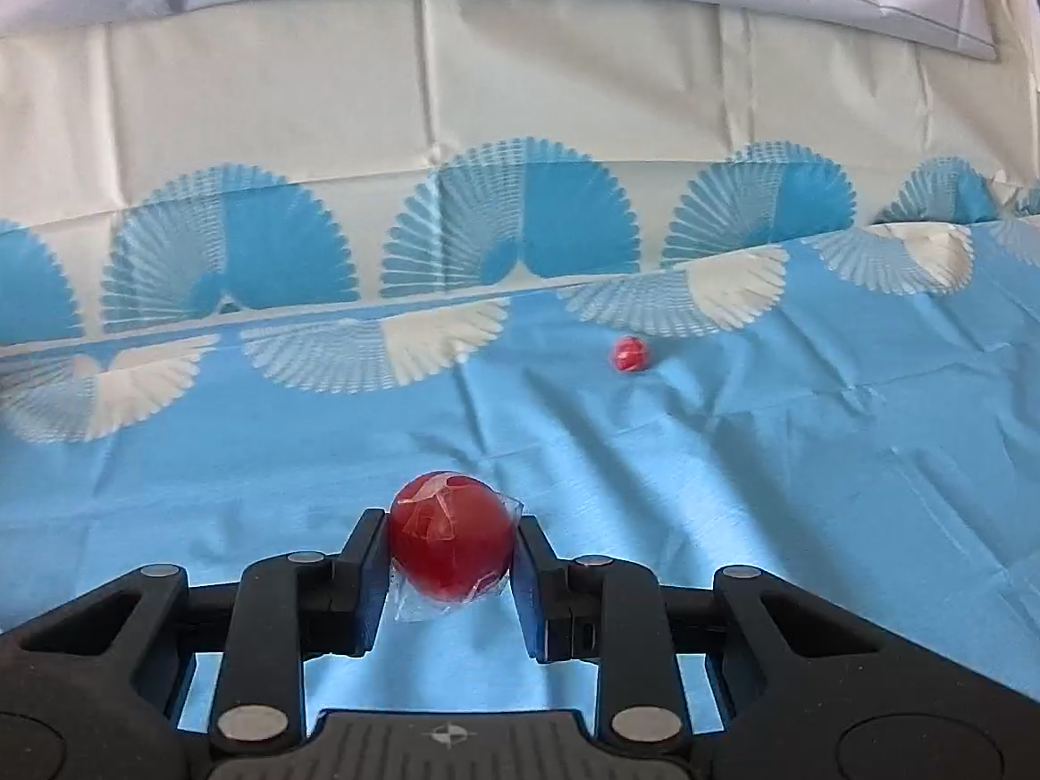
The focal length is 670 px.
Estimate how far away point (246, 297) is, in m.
0.65
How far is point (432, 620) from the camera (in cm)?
36.4
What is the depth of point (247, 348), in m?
0.63
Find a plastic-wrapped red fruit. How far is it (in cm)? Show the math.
Position in the image: (449, 530)
Edges: (442, 601), (458, 475)
Span in the image = sqrt((458 - 442)^2 + (601 - 475)^2) = 127 px
True span: about 2.6 cm
Distance = focal length * true span / span in the image = 670 * 2.6 / 127 = 13.7 cm
